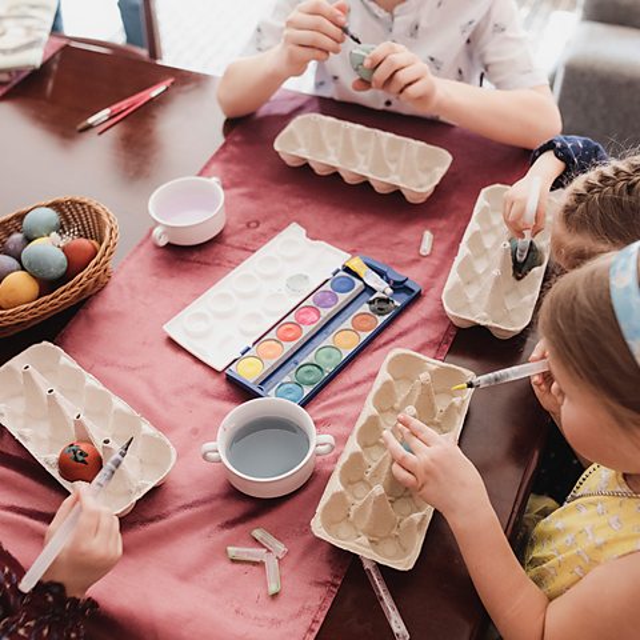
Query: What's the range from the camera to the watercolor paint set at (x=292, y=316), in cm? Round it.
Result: 126
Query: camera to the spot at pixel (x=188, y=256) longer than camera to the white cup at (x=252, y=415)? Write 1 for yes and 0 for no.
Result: 1
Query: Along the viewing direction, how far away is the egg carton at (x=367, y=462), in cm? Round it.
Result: 113
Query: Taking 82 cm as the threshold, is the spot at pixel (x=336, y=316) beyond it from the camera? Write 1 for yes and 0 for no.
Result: 1
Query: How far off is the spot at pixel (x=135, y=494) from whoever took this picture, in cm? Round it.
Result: 111
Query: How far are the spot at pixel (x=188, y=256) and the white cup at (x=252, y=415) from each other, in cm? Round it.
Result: 27
